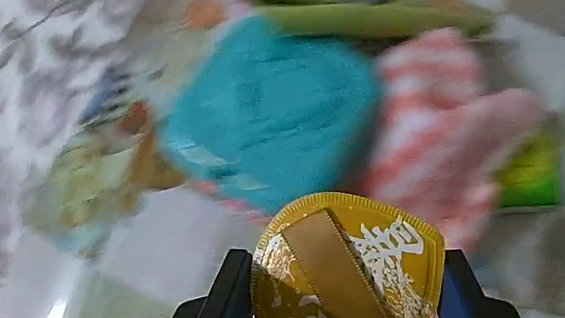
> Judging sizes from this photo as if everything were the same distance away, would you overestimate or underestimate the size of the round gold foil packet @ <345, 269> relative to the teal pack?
Overestimate.
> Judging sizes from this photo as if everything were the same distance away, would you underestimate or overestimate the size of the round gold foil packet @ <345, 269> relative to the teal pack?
Overestimate.
